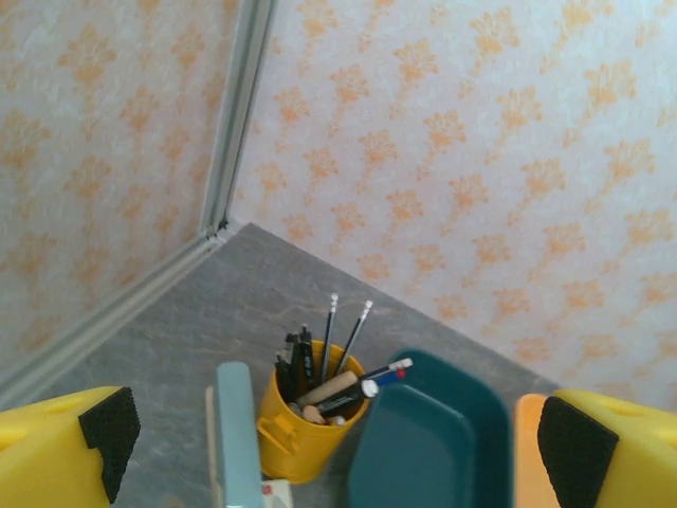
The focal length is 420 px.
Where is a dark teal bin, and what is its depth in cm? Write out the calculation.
Location: (436, 441)
Endpoints: (365, 428), (511, 428)
Apparent size = 511 − 365 = 146 px
Real size ≈ 17.1 cm
Depth = focal length × real size / apparent size = 420 × 17.1 / 146 = 49.2 cm
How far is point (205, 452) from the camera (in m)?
0.416
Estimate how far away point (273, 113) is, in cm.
63.1
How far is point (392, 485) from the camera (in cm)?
45.0
